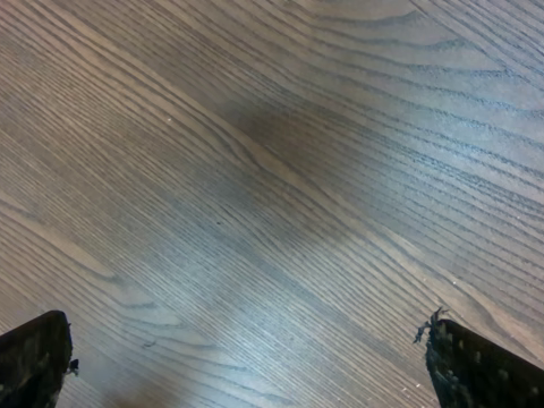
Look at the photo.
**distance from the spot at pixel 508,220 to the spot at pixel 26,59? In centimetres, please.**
roughly 36.7 cm

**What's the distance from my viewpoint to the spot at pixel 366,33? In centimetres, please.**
roughly 23.3 cm

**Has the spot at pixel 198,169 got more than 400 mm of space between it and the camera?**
nope

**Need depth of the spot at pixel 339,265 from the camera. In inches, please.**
roughly 10.7 in

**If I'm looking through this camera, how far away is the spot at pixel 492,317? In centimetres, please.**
roughly 26.2 cm

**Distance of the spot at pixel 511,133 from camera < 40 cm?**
yep

